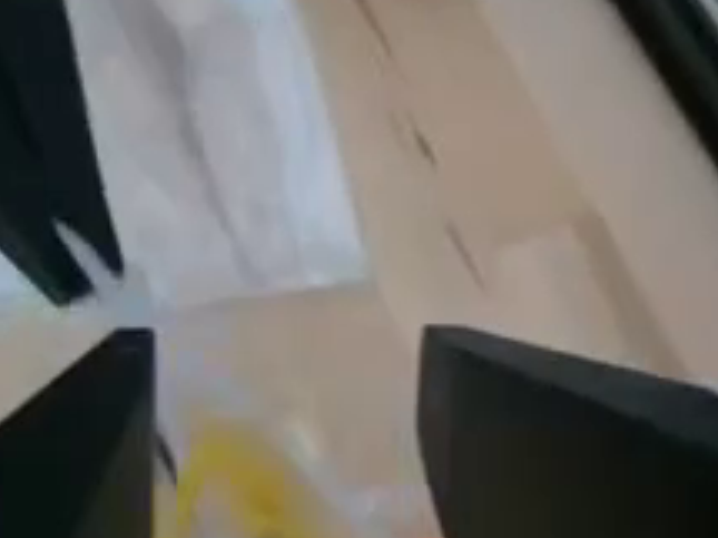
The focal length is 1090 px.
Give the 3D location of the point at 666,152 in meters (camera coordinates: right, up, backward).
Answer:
(0.112, 0.045, -0.425)

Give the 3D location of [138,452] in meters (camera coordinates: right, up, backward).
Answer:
(-0.018, -0.015, -0.087)

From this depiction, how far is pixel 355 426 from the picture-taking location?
35.7 centimetres

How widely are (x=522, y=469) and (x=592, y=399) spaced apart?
13 millimetres

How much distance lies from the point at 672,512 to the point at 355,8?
36.7 centimetres

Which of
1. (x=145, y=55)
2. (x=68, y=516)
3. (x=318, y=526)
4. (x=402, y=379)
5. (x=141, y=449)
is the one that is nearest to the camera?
(x=68, y=516)

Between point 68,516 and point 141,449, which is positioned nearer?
point 68,516

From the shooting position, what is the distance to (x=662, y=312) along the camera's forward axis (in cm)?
39.7

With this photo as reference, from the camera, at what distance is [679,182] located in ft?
1.38

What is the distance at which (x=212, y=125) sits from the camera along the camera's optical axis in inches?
15.26

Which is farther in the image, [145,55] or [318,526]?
[145,55]

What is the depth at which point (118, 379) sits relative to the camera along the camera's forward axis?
0.299 feet

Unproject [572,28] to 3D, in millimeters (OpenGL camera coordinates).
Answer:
(82, 95, -439)

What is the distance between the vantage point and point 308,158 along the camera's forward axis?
0.39 m

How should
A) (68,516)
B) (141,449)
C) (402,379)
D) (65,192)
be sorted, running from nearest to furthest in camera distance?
(68,516) → (141,449) → (65,192) → (402,379)

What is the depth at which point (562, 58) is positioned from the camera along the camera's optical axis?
1.417 ft

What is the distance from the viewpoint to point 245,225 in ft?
1.23

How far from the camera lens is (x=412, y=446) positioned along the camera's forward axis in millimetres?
358

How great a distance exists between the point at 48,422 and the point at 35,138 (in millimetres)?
72

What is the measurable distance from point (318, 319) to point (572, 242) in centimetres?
9.7

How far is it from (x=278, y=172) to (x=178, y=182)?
36 millimetres

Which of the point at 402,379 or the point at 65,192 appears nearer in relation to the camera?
the point at 65,192

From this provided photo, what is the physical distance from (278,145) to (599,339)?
128 mm
